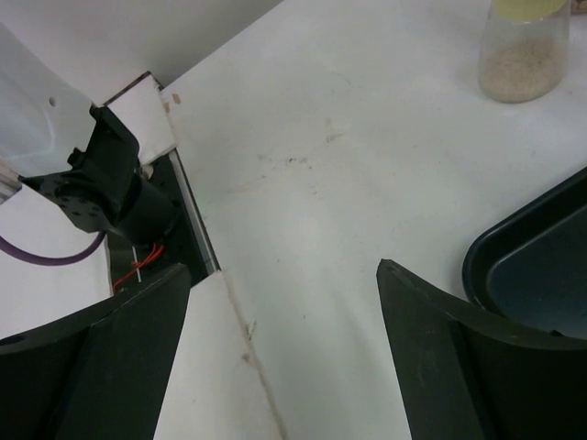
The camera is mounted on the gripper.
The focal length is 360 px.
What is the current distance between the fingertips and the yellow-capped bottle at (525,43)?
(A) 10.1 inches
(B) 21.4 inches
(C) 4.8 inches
A
